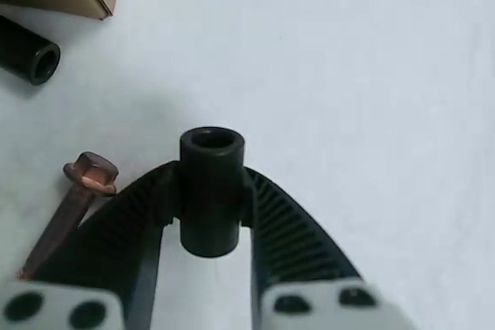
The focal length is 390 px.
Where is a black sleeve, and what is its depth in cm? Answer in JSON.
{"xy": [211, 203], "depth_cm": 12.5}
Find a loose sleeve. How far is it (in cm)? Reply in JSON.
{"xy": [6, 43], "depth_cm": 14.9}
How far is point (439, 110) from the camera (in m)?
0.167
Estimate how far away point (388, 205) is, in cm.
16.5
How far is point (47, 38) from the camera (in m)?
0.169
